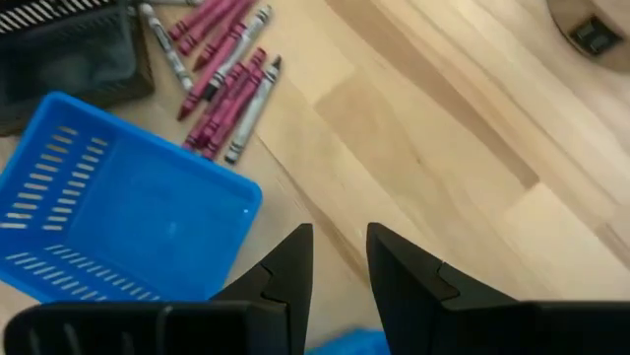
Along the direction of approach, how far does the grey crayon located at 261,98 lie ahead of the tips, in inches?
6.0 inches
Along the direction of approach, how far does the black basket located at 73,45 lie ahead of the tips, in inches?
7.5 inches
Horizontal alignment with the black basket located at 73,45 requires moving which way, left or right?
Left
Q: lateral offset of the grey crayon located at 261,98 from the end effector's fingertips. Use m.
0.051 metres to the left
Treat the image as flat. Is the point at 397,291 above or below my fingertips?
Below
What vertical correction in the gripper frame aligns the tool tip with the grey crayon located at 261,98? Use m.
0.029 metres up
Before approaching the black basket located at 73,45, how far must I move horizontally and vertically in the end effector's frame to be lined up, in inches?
8.4 inches to the left and 2.7 inches up
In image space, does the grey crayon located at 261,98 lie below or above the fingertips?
Above
